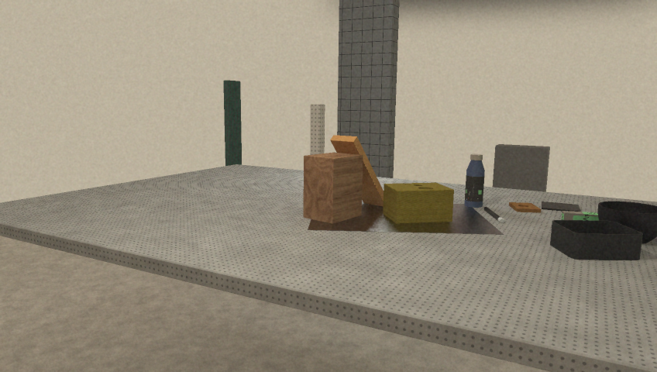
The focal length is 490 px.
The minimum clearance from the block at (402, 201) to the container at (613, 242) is 8.6 in.
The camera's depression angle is 10°.
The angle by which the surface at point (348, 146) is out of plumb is 39°.
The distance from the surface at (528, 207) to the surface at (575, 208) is 5.1 in.
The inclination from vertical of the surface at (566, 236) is 0°.
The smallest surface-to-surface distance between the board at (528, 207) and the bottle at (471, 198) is 2.8 in.
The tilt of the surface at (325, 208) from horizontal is 90°.
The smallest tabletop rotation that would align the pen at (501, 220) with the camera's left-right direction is 88°.
